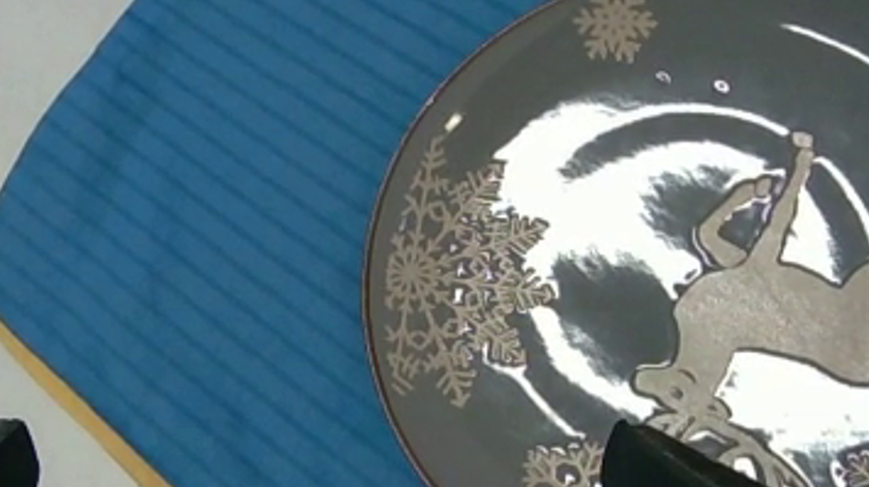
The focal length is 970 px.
- If someone blew on the placemat at pixel (165,258) from the side facing the middle of the photo, which way would it drift in the image, right or left? Answer in JSON.
- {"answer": "left"}
- If every pixel's y were replaced by height minus y, which side would the placemat at pixel (165,258) land on, left or right? Answer in JSON.
- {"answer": "left"}
